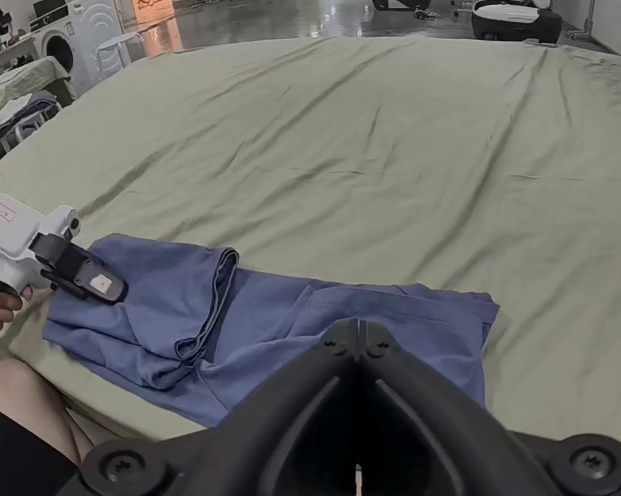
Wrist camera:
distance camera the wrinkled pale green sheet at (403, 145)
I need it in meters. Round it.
0.50 meters
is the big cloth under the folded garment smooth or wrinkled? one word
wrinkled
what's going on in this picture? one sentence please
a blue garment is being folded on a pale green cloth-covered surface, with a white and black hand-held gripper on the left and a black gripper in the foreground.
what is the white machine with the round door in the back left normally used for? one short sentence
it's normally used for washing or drying clothes.
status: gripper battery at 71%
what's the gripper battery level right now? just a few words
71%
